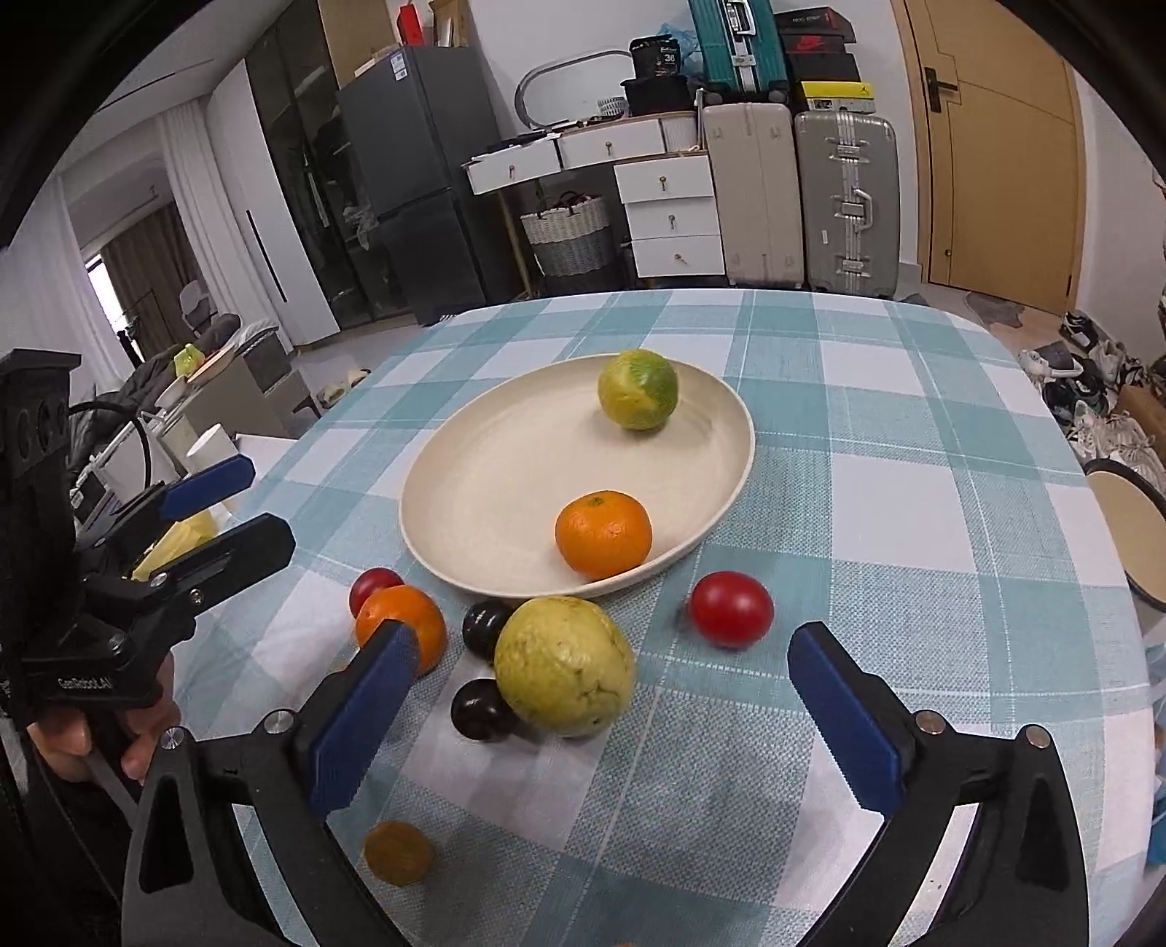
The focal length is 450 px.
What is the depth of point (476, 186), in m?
1.440
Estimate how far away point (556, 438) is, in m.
0.281
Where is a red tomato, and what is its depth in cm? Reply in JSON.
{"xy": [731, 609], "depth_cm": 15.0}
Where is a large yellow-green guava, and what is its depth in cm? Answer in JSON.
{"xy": [565, 667], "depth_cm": 12.6}
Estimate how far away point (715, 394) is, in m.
0.248
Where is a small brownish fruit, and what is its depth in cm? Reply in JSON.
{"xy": [399, 853], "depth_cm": 10.7}
